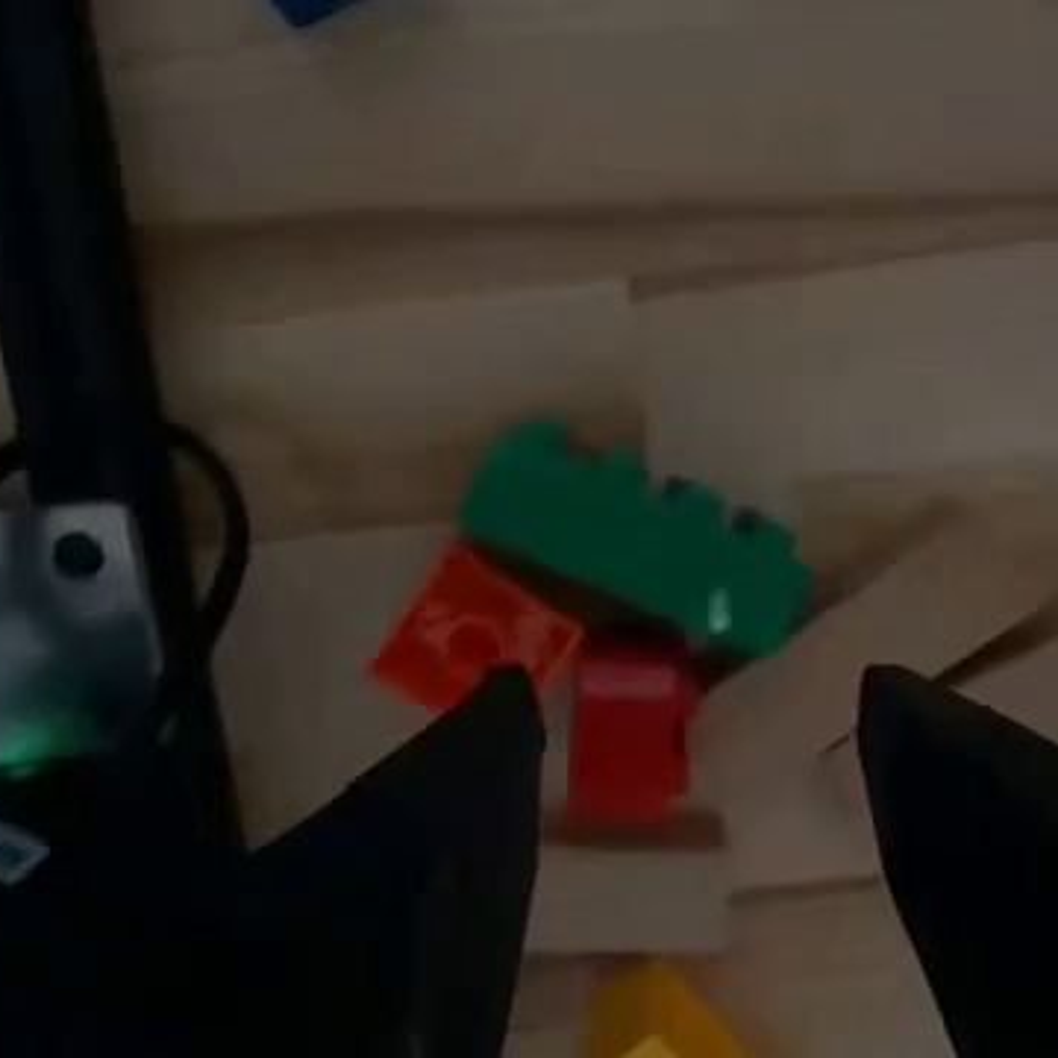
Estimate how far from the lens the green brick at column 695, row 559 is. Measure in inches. 6.9 inches.
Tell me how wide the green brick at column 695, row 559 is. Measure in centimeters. 2.3 centimeters.
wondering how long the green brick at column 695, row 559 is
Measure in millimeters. 64 millimeters.
